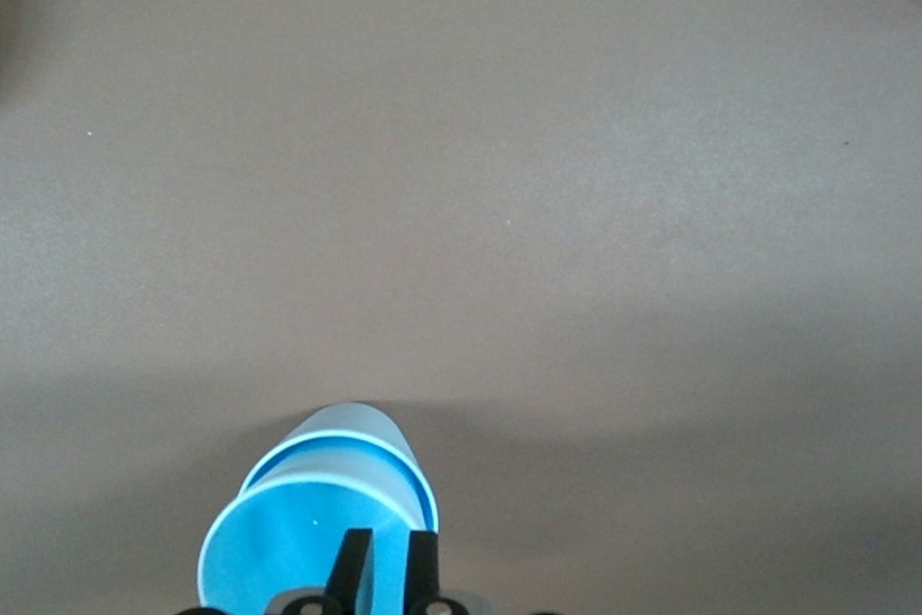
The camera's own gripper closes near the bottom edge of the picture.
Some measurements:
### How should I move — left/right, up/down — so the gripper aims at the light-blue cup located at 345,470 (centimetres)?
left 1.4 cm and up 2.7 cm

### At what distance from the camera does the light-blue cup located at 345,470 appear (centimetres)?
18.2 cm

